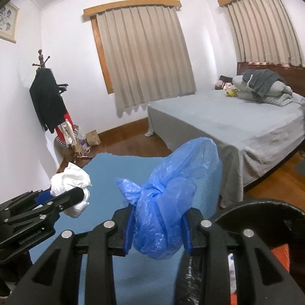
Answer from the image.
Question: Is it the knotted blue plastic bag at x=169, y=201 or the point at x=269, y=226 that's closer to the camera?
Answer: the knotted blue plastic bag at x=169, y=201

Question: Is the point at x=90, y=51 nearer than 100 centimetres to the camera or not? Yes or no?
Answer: no

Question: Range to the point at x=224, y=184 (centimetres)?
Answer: 77.7 centimetres

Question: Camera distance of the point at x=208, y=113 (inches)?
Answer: 45.0 inches

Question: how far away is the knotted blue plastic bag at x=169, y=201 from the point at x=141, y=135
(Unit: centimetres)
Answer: 228.8 centimetres

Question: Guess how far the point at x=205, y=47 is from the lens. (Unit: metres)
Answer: 2.363 metres

